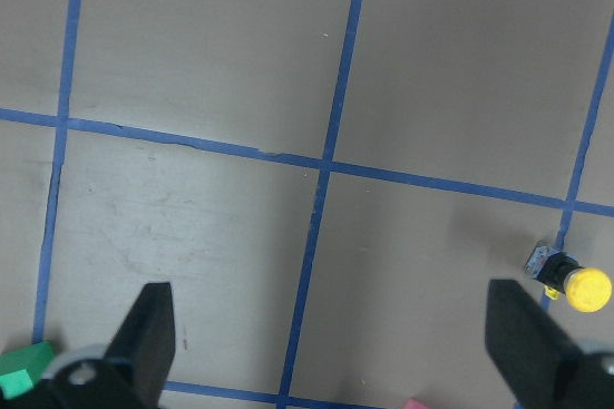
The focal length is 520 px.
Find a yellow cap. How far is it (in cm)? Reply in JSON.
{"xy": [588, 285], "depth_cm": 42.9}
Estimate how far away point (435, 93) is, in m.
0.476
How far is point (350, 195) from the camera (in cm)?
48.6
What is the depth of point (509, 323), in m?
0.128
